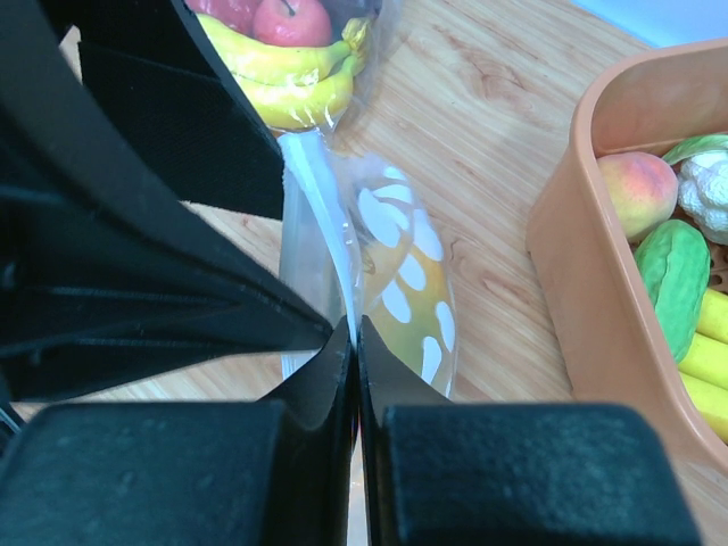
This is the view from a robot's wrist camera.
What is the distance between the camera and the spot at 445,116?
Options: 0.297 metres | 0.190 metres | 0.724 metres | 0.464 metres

0.464 metres

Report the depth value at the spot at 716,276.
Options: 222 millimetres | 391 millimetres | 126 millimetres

391 millimetres

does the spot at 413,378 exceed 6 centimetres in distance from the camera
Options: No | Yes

Yes

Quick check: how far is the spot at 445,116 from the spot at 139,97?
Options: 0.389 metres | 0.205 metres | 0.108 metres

0.389 metres

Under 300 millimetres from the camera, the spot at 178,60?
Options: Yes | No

Yes

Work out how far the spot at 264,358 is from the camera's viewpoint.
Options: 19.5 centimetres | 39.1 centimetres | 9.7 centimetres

39.1 centimetres

